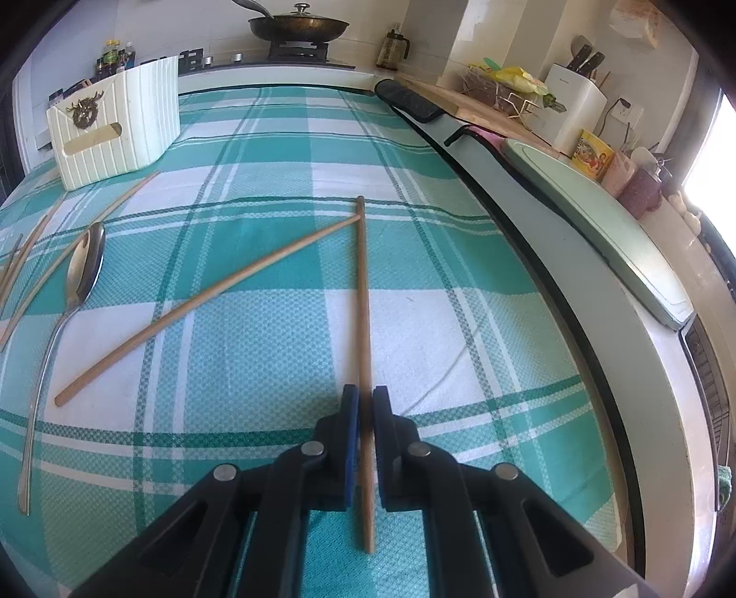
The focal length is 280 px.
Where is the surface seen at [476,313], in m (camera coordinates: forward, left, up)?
(0.173, -0.073, 0.003)

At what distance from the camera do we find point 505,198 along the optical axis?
9.22 inches

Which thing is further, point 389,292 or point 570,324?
point 570,324

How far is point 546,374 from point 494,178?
0.20 metres

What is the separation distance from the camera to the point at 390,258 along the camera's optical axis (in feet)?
0.61

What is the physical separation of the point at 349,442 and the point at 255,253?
0.440ft

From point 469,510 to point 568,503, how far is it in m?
0.13

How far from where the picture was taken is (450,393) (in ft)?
0.45

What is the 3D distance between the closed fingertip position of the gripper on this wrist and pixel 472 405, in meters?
0.06

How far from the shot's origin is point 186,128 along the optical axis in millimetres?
284

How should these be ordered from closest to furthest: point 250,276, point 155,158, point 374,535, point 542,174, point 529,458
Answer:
point 374,535 < point 529,458 < point 250,276 < point 542,174 < point 155,158

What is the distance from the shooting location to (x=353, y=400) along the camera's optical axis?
0.10 metres

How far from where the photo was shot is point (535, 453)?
4.85 inches

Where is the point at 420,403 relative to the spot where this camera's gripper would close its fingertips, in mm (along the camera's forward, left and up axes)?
(3, -27, -5)

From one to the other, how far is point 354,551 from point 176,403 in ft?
0.34

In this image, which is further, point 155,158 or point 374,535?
point 155,158

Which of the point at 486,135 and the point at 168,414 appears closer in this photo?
the point at 168,414

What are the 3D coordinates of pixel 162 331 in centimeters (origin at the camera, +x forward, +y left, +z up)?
(12.4, 10.8, -0.7)

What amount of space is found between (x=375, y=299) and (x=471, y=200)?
0.626 feet

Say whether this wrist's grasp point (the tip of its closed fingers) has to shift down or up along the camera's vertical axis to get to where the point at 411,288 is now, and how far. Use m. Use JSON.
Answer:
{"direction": "up", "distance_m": 0.055}

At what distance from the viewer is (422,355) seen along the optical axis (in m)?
0.15

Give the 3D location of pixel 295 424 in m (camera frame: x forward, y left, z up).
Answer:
(0.115, 0.030, -0.046)

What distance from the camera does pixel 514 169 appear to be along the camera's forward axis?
0.672 ft

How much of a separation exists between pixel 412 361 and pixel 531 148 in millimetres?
319

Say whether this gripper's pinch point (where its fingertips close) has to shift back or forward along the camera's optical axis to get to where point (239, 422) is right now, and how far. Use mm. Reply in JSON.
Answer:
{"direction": "back", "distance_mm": 19}

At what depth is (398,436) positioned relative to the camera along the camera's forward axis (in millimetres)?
84

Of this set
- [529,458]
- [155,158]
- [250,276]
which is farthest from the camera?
[155,158]
